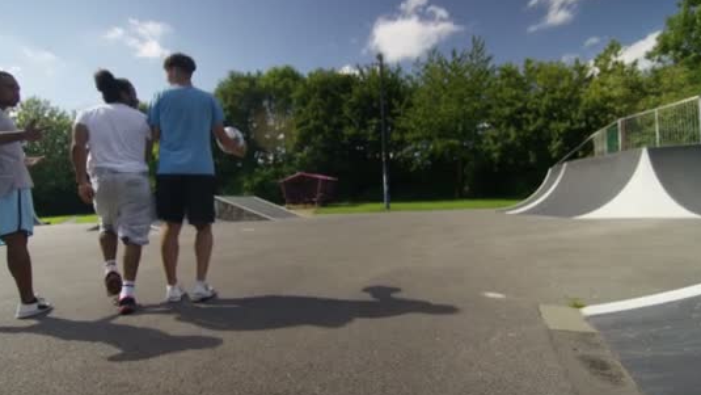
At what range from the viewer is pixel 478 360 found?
1780mm

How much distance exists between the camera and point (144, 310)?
2689 mm

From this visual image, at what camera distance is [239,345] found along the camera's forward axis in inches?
78.1

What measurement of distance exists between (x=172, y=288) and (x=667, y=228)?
24.4 ft

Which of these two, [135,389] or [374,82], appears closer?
[135,389]

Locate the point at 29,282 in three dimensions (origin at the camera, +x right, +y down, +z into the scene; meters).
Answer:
(-2.53, 0.67, 2.75)

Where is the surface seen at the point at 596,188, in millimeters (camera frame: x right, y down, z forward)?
(7451, -285, 10634)

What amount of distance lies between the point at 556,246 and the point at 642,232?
1.85 meters

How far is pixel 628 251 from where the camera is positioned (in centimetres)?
436

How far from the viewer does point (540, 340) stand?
2.00 metres

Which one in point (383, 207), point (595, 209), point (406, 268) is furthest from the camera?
point (383, 207)

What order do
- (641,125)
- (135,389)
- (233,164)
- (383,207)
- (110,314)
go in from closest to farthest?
(135,389)
(110,314)
(641,125)
(383,207)
(233,164)

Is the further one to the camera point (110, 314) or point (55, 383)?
point (110, 314)

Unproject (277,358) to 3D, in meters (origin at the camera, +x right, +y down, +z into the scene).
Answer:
(-0.38, 0.83, 1.82)

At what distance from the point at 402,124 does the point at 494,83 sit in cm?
802

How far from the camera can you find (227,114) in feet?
120

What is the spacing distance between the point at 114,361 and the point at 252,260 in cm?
293

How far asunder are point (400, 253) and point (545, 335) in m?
2.88

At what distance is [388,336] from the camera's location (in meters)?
2.09

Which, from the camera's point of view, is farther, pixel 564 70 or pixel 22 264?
pixel 564 70

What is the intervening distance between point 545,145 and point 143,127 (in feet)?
98.3

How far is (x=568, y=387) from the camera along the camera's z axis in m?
1.50

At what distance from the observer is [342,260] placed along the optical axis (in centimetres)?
455
